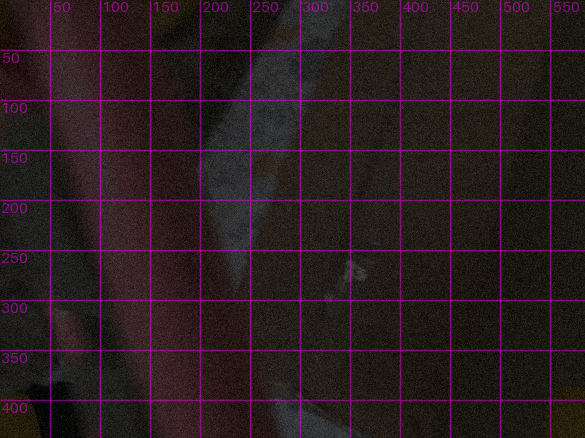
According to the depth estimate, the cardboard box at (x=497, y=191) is 0.198 m from the camera.
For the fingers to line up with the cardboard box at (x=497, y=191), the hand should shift 0.075 m to the right.
